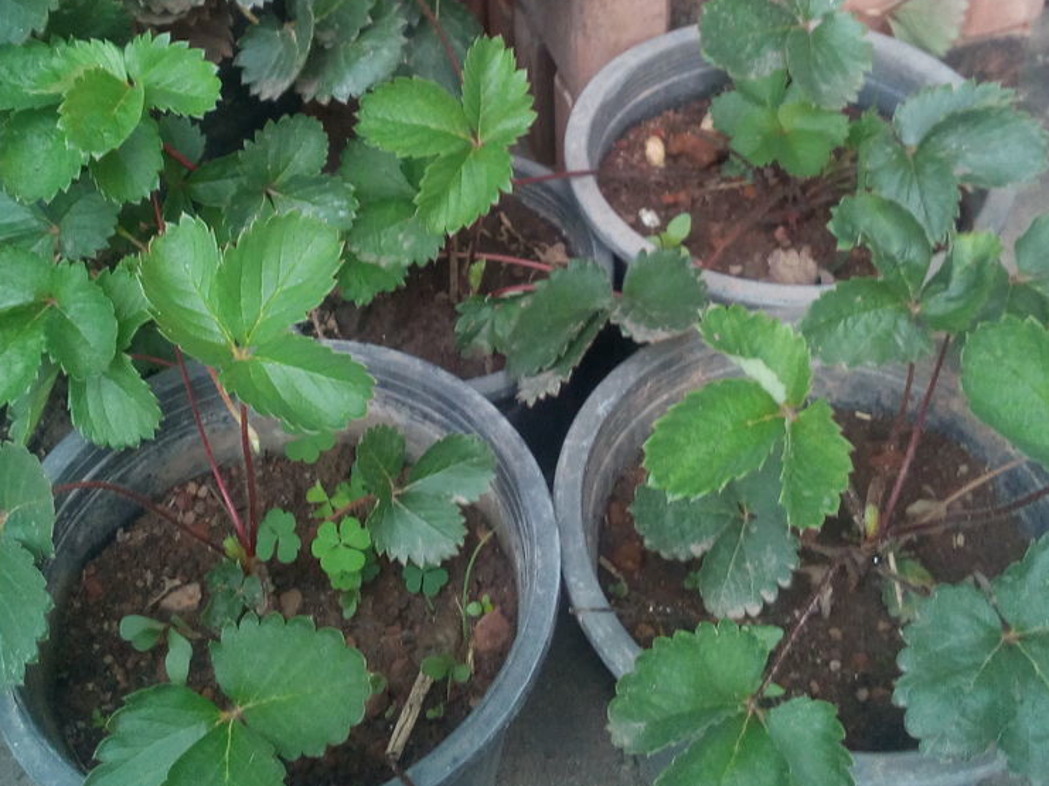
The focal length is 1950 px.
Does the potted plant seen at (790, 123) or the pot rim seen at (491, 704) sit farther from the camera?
the potted plant
